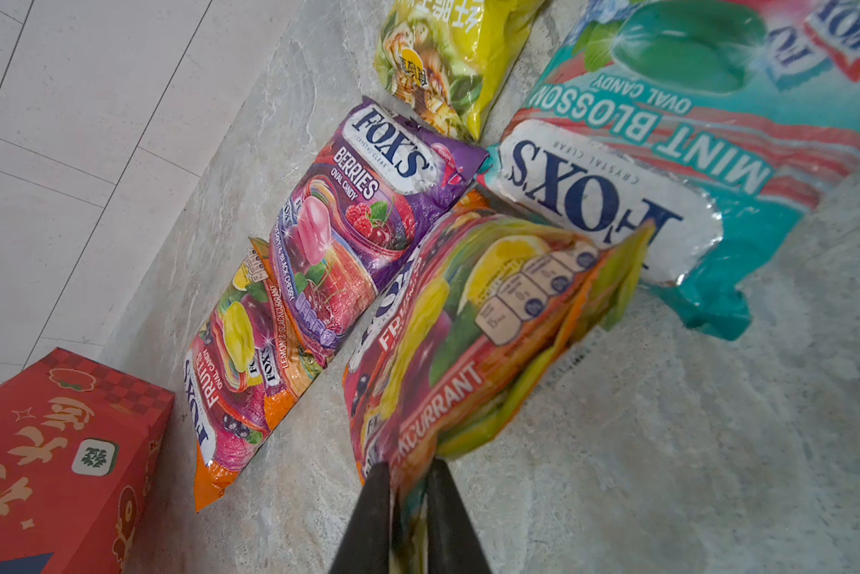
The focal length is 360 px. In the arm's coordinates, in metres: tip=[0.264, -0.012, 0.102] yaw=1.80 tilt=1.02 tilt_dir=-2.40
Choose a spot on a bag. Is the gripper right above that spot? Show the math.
Bag: pixel (30, 473)
Spot straight below the gripper: (534, 457)
Error right in the image: about -0.320 m
Error up in the image: about -0.015 m
Image right, in the arm's axes = (cos(yaw), sin(yaw)) = (cos(1.80), sin(1.80)) = (-0.227, 0.974)
Image up, in the arm's axes = (-sin(yaw), cos(yaw)) = (-0.974, -0.227)
Move = error right * image right + error up * image up = -0.320 * (-0.227, 0.974) + (-0.015) * (-0.974, -0.227) = (0.087, -0.308) m
Target = tip + move = (0.264, -0.012) + (0.087, -0.308) = (0.351, -0.320) m
Length of the move = sqrt(0.087^2 + (-0.308)^2) = 0.320 m
Lined up (within 0.02 m)? 0.320 >= 0.02, so no
